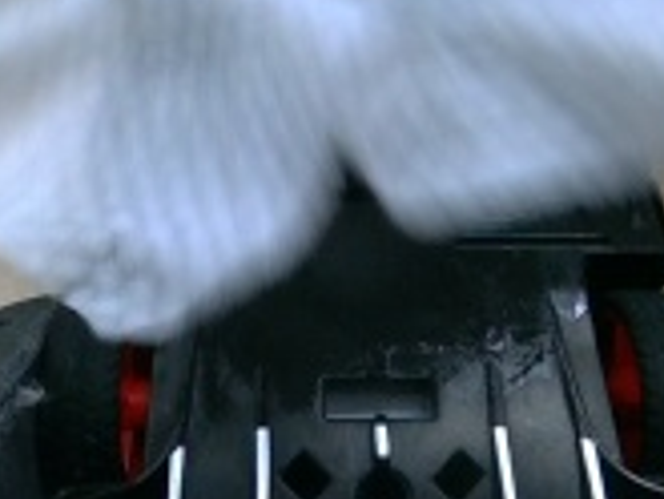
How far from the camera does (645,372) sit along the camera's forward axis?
8.0cm

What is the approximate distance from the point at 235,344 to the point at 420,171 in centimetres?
2.3

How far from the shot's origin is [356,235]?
85 millimetres

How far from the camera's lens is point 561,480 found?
0.238 ft

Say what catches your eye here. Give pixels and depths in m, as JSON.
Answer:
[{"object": "black toy car", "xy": [384, 492], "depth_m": 0.073}]

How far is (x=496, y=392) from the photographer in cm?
7.7

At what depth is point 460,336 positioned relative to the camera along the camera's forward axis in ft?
0.26

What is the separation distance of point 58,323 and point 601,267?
5.4 centimetres

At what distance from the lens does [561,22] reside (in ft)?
0.26

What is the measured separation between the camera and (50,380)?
8.0 cm

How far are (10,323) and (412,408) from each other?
4.0cm

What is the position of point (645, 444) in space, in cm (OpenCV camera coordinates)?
(2.8, 1.8, 7.9)

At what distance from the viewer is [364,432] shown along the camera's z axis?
7.5cm

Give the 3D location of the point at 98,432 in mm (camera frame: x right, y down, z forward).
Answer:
(-21, 17, 78)

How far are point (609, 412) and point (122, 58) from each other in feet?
0.18
